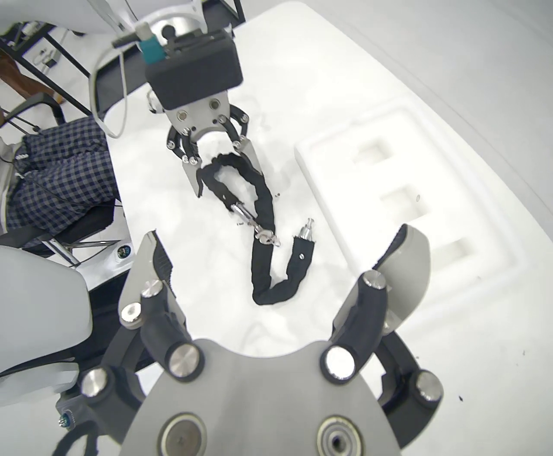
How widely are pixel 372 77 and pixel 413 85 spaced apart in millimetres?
948

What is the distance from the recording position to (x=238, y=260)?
351 mm

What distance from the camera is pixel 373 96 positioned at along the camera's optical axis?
0.379m

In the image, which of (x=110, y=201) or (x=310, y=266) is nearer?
(x=310, y=266)

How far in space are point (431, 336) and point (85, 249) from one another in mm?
1059

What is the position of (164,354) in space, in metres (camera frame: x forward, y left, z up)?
(0.061, 0.032, -0.041)

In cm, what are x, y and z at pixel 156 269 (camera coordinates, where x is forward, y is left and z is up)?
(9.7, 5.4, -2.3)

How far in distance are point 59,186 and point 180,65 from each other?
0.657 m

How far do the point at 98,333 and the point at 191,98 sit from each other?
2.703 feet

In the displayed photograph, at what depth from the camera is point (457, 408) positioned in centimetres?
23.3

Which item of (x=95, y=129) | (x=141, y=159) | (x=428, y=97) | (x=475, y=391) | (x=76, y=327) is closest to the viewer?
(x=475, y=391)

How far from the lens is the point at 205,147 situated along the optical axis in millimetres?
424

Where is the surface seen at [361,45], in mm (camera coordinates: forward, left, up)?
(1160, -555, 1044)

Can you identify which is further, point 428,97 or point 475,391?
point 428,97

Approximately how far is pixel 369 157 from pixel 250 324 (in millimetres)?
325

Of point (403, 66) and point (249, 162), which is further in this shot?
point (403, 66)

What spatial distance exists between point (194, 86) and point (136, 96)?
510mm

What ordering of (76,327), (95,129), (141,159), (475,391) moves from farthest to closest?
(95,129) > (141,159) > (76,327) > (475,391)

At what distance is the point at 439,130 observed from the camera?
322 mm

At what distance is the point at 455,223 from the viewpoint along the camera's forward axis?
10.81 inches

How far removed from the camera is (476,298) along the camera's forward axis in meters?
0.248

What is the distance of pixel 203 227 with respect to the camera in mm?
379

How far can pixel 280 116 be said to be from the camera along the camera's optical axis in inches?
16.15
